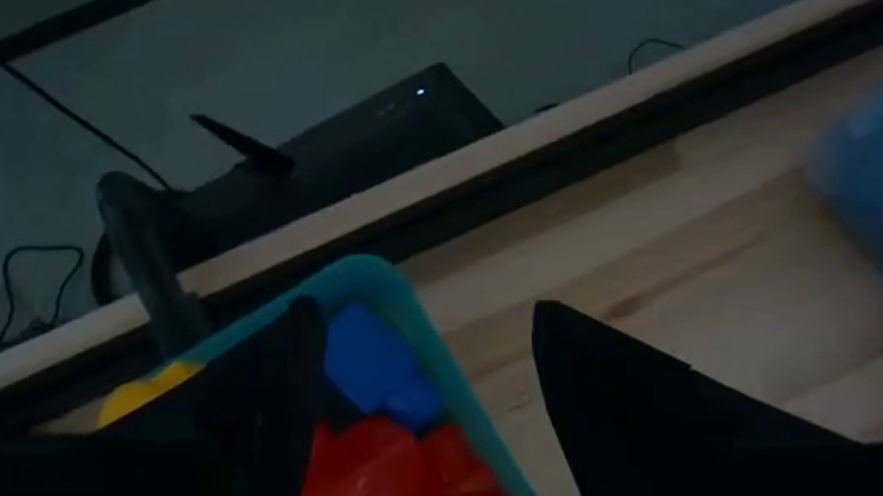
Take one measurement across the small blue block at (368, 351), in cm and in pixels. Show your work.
Physical size ~ 3.1 cm
Opposite edges: (337, 383), (390, 329)
Size in pixels = sqrt((390 - 337)**2 + (383 - 329)**2) = 76 px
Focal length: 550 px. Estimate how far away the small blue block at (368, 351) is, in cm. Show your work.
Depth = focal length * physical size / size in pixels = 550 * 3.1 / 76 = 22.4 cm
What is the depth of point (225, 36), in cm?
130.0
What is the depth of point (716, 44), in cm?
27.8
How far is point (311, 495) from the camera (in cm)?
20.1
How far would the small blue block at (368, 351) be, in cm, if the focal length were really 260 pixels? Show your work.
Depth = focal length * physical size / size in pixels = 260 * 3.1 / 76 = 10.6 cm
